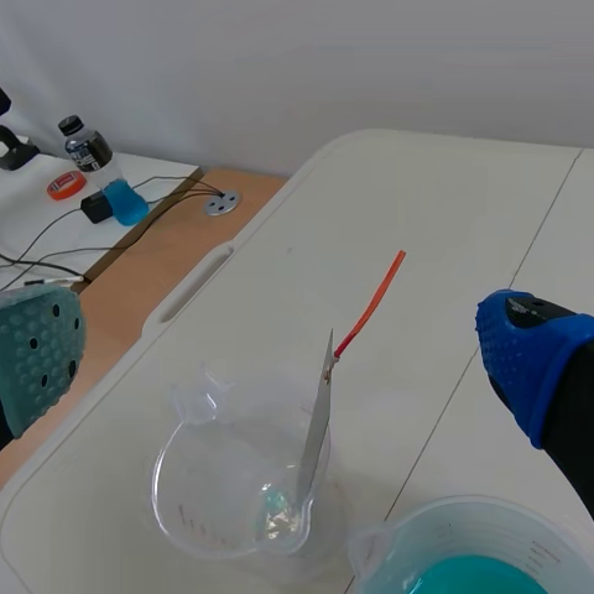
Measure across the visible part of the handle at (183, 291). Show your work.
True size ~ 12.6 cm
Endpoints: (143, 334), (230, 244)
Size in pixels = sqrt((230 - 143)**2 + (334 - 244)**2) = 125 px
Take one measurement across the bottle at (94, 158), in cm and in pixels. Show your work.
True size ~ 22.1 cm
Endpoints: (67, 118), (137, 222)
Size in pixels = sqrt((137 - 67)**2 + (222 - 118)**2) = 125 px
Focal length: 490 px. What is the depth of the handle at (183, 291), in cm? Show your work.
Depth = focal length * true size / size in pixels = 490 * 12.6 / 125 = 49.4 cm
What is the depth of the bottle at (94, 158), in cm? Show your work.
Depth = focal length * true size / size in pixels = 490 * 22.1 / 125 = 86.6 cm
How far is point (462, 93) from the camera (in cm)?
61.2
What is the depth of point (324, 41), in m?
0.66
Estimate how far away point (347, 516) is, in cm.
29.1
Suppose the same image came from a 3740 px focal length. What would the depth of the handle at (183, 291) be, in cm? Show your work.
Depth = focal length * true size / size in pixels = 3740 * 12.6 / 125 = 377.0 cm
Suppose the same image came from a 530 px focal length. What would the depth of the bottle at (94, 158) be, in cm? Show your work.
Depth = focal length * true size / size in pixels = 530 * 22.1 / 125 = 93.7 cm
